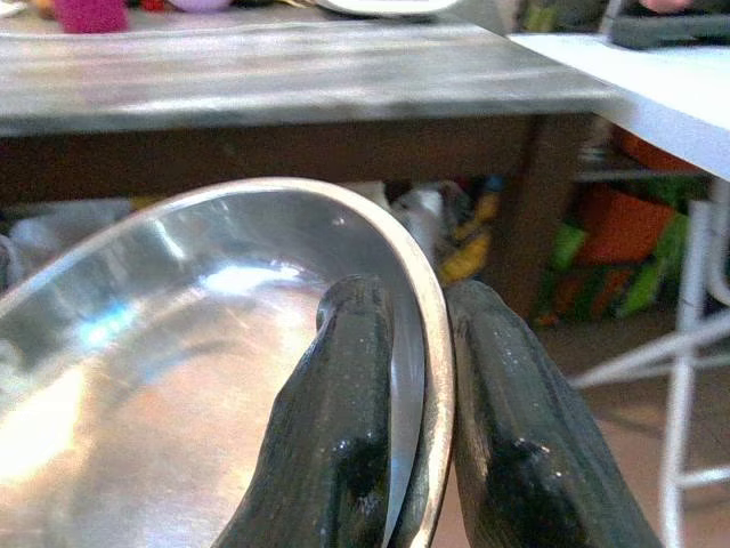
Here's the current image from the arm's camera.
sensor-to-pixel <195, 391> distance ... 158 mm
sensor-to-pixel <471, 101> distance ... 449 mm
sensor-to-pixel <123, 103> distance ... 399 mm
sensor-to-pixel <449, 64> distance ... 539 mm
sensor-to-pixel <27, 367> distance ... 167 mm
